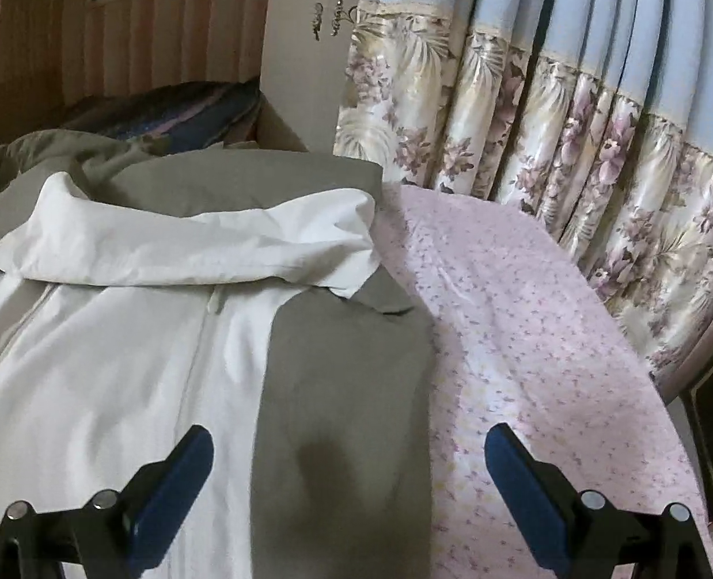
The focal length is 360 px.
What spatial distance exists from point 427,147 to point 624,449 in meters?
0.389

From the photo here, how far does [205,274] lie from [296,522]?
0.513 feet

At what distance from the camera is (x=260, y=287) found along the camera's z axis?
8.89 inches

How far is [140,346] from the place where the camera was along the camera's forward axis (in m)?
0.171

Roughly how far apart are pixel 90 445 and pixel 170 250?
134 mm

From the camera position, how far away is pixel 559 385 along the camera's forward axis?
214 millimetres

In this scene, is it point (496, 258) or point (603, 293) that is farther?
point (603, 293)

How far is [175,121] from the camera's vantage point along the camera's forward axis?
1.344 metres

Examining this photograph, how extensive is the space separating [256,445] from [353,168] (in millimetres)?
299

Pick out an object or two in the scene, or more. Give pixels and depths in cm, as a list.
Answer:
- flowered sheet (519, 361): 22.6 cm

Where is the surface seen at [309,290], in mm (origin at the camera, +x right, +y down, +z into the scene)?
(-30, 1, 226)

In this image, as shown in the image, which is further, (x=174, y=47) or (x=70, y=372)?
(x=174, y=47)

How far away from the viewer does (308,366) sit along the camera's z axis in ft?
0.564

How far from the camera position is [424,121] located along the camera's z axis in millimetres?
396

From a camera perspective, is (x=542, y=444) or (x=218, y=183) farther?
(x=218, y=183)

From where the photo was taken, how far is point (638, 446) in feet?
0.573

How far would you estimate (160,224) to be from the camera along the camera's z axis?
0.710 ft

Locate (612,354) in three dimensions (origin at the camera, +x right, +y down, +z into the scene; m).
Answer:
(0.227, 0.051, 0.250)
